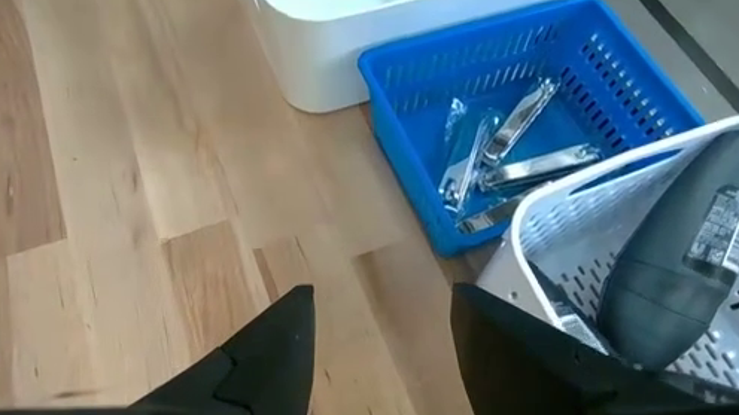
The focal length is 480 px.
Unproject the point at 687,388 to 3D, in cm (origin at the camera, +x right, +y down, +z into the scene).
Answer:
(14.1, 8.1, 21.8)

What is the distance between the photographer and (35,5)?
0.31 meters

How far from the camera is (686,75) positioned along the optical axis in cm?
157.6

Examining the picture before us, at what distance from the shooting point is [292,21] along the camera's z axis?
222mm

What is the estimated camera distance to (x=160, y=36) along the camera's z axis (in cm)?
30.9

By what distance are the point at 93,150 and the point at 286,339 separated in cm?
24.5

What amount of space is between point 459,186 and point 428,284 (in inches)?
2.25

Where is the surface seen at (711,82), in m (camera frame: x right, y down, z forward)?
(1.077, -0.395, 1.574)

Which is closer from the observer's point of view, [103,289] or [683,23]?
[103,289]

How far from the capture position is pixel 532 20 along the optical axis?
27.4 centimetres

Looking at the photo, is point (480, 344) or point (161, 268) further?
point (161, 268)

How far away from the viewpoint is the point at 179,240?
0.25 metres

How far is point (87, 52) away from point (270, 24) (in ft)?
0.47

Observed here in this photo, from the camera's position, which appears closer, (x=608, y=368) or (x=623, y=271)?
(x=608, y=368)

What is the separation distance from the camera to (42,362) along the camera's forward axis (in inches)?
8.42

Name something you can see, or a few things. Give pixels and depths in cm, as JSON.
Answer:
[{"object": "blue bin", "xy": [529, 100], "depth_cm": 30.4}, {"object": "dark grey oval container", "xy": [686, 255], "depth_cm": 20.9}]

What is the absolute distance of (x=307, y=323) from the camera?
0.09m

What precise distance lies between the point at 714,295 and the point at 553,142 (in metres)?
0.12
